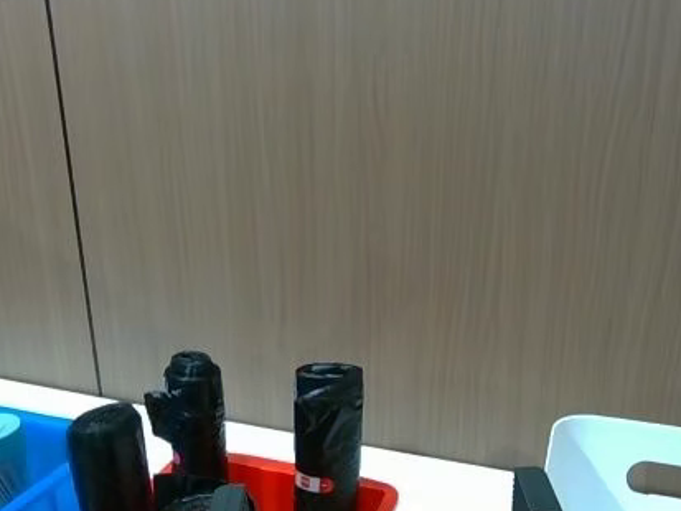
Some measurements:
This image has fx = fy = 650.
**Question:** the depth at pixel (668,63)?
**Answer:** approx. 18.6in

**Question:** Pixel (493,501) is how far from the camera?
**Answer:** approx. 21.7in

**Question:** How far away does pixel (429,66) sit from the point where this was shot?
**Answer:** approx. 21.1in

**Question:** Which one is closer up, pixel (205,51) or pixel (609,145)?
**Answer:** pixel (609,145)

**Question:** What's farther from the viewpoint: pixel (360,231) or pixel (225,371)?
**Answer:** pixel (225,371)

